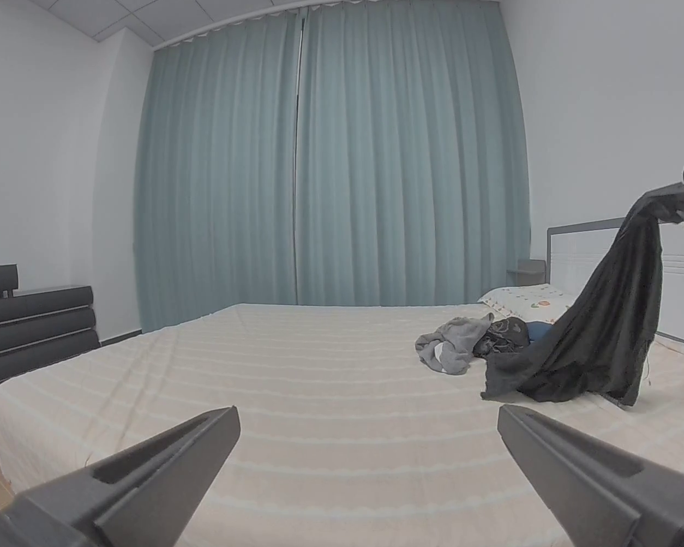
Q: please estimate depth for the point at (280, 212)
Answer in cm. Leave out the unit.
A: 205.3
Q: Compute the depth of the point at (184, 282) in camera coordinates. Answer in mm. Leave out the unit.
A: 2258
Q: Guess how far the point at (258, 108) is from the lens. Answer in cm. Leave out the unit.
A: 202.7
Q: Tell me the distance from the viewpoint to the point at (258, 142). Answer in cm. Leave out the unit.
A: 204.5
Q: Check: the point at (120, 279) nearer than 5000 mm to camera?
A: Yes
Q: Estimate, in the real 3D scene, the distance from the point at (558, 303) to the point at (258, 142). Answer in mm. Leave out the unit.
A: 2200
